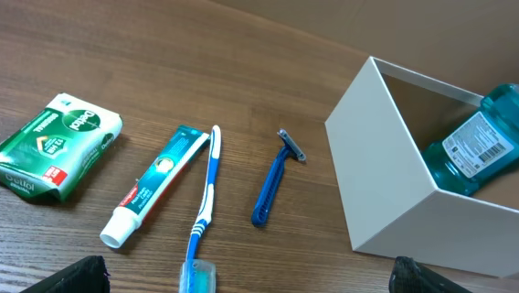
Query: Estimate the left/right move needed to align the gripper with the blue razor located at (291, 150). In inches, please.
Result: right: 1.8 inches
Query: The bottle: left or right of the hand?
Result: right
Query: I need the approach-axis distance from the fingertips to the blue razor located at (291, 150). In inches, please.
Result: 9.2 inches
Query: If I'm looking through this camera, how far away is the bottle? In inches, please.
Result: 12.6 inches
